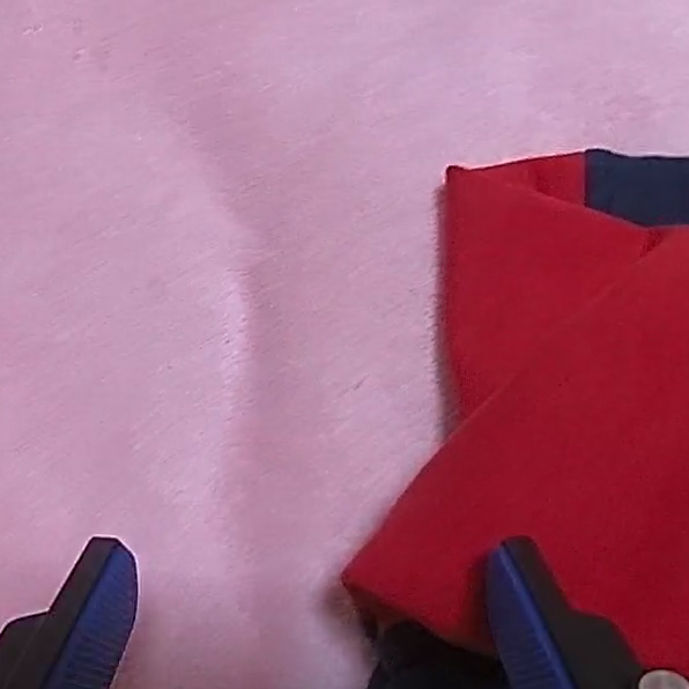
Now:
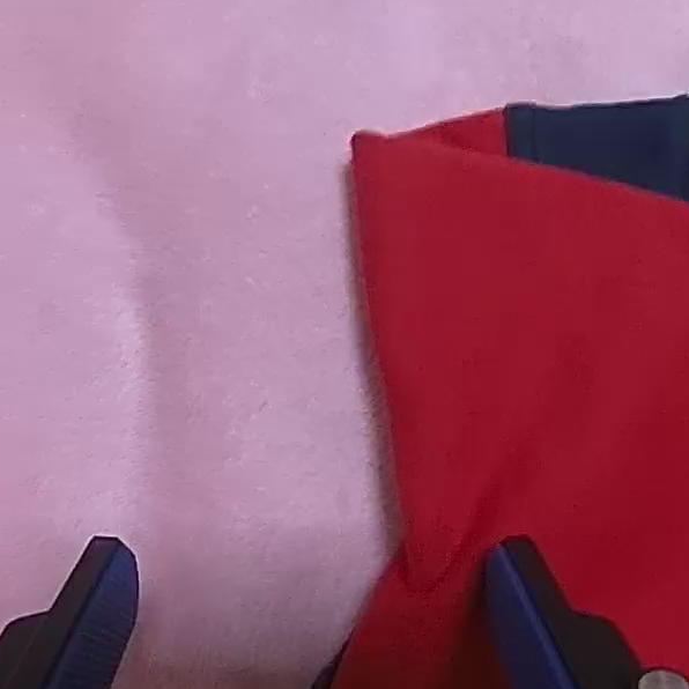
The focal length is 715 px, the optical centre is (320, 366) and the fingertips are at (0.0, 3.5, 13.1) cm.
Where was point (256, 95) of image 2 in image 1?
[367, 113]
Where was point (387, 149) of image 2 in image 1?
[475, 182]
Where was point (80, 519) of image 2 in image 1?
[174, 476]
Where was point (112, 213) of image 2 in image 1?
[225, 203]
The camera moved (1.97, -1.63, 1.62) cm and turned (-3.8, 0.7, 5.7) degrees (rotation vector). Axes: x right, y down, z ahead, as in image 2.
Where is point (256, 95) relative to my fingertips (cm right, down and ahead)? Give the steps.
Same point in image 1: (367, 113)
Lens distortion: significant, but it mostly cancels in the depth
With the camera's turn undone = (367, 113) rotated by (3.8, -0.7, -5.7) degrees = (331, 55)
Disparity in x = 331 - 256 = 75 px
Pixels from centre = 331 - 320 = 11 px
Depth = (focal length * move right - pixels from centre * move ahead) / disparity = (715 * 1.97 - 11 * 1.62) / 75 = (1408.55 - 17.82) / 75 = 1390.73 / 75 = 18.5 cm
Right of the camera: about -1.8 cm
Down from the camera: about -7.4 cm
From the fingertips = (right, down, depth) - fingertips = (-1.8, -7.4, 18.5) - (0.0, 3.5, 13.1) = (-1.8, -10.9, 5.4) cm
Is that point where the fingertips would close? no
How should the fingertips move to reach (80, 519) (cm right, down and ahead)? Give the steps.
Same point in image 1: (174, 476)
Lens distortion: too large to triangulate
Depth by eye: about 14.9 cm
Right of the camera: about -5.3 cm
Down from the camera: about 3.4 cm
From the fingertips = (right, down, depth) - fingertips = (-5.3, 3.4, 14.9) - (0.0, 3.5, 13.1) = (-5.3, -0.1, 1.8) cm
Is that point where the fingertips would close? no
